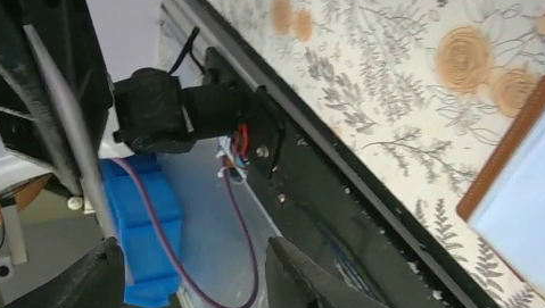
Operator: dist the spot at pixel (156, 24) to the spot at pixel (386, 250) (centimeters)? Format: JSON
Robot: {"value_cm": 58.4}
Operator: Looking at this photo, what's the depth of the spot at pixel (345, 294) (centimeters)? Format: JSON
Robot: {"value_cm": 9.8}
Operator: Can you tell me which is farther away, the spot at pixel (304, 198) or the spot at pixel (76, 44)? Format: JSON
Robot: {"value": "spot at pixel (304, 198)"}
Operator: How much farther than the spot at pixel (539, 136) is the spot at pixel (487, 110) from the camera (centimeters)? Format: JSON
Robot: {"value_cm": 4.2}
Operator: Identify whichever of the spot at pixel (386, 250) and the spot at pixel (156, 24) lies farther from the camera. Format: JSON
Robot: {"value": "spot at pixel (156, 24)"}
